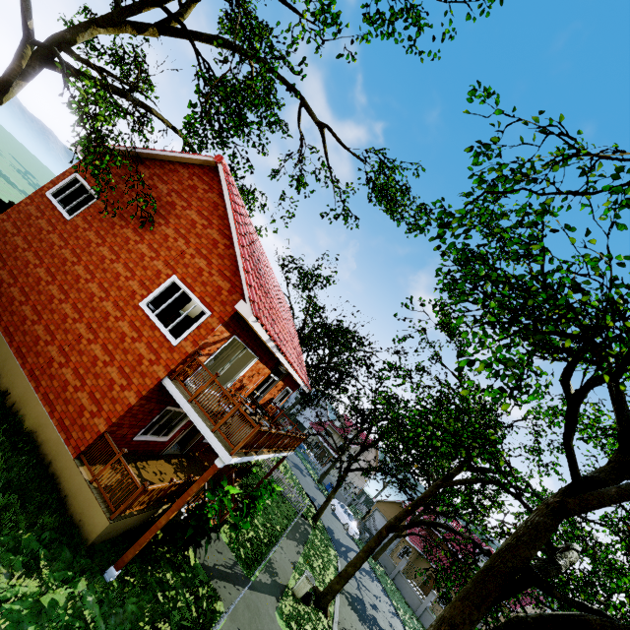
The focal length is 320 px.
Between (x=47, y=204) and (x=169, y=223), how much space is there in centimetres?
530

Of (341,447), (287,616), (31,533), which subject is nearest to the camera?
(31,533)

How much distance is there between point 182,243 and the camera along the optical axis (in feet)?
34.8

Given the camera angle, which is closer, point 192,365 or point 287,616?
point 192,365

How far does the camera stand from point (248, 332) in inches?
427

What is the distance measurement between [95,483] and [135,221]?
326 inches

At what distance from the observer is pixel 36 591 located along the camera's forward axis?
590 centimetres

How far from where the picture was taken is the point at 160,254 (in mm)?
10516

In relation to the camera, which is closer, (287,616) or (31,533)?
(31,533)

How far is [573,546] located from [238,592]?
1029cm

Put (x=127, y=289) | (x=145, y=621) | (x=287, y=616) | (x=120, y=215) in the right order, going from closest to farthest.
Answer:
1. (x=145, y=621)
2. (x=127, y=289)
3. (x=120, y=215)
4. (x=287, y=616)

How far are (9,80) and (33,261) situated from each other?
6.02 metres

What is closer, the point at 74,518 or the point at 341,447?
the point at 74,518

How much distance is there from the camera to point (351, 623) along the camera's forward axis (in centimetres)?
1656

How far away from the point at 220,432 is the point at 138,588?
4.07 meters

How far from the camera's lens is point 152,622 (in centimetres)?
745

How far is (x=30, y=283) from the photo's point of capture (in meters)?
10.6

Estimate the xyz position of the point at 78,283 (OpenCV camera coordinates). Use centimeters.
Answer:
(-782, -102, 1040)

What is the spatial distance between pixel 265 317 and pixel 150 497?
5987 mm

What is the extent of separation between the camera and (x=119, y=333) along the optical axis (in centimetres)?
954

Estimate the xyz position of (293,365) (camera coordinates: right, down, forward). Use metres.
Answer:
(-1.00, 2.40, 14.90)

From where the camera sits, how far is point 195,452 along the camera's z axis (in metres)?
14.7

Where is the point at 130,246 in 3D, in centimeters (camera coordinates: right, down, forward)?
(-632, -234, 1078)
